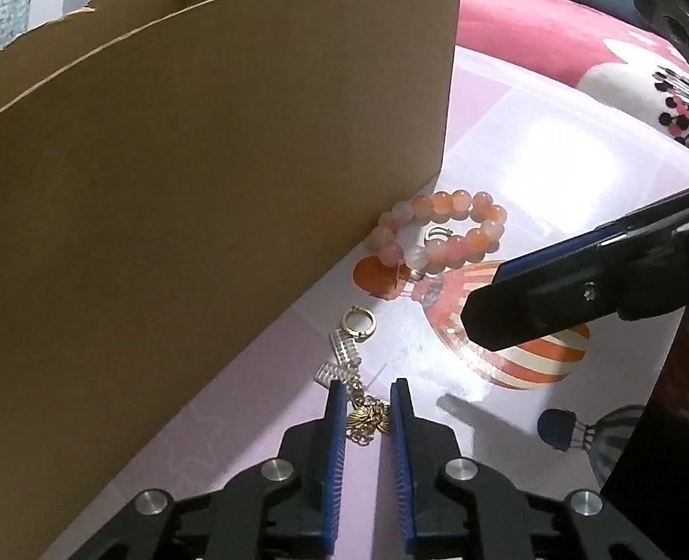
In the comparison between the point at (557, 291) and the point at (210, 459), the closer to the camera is the point at (557, 291).
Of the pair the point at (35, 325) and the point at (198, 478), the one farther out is the point at (198, 478).
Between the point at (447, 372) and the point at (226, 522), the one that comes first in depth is the point at (226, 522).
